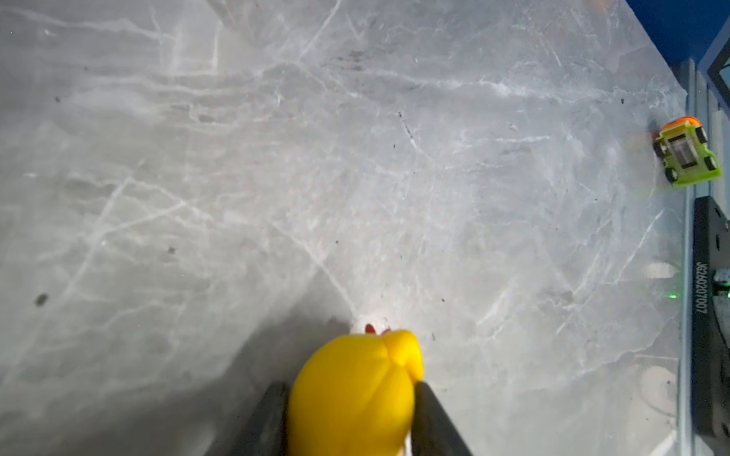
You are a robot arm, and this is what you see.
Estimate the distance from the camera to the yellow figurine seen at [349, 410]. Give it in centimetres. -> 8.4
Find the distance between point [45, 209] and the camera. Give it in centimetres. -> 8.1
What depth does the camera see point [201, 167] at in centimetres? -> 10.3
